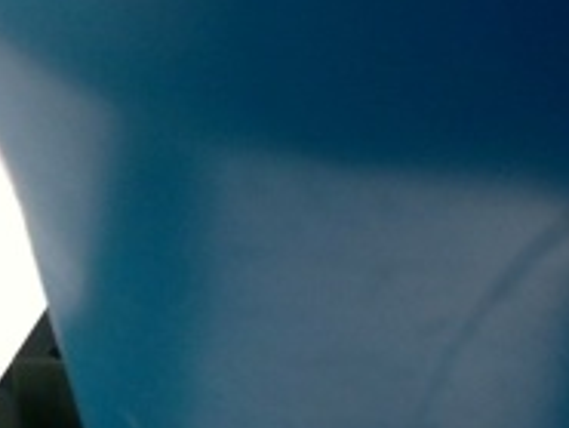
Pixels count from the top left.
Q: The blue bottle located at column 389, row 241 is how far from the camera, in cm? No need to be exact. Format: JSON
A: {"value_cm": 5}
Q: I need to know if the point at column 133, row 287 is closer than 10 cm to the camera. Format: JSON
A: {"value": true}
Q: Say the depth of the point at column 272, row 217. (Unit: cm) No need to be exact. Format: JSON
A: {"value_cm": 5}
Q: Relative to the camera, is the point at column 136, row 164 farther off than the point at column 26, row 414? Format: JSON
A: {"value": false}
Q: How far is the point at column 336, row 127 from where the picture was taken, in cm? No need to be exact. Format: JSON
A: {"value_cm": 4}
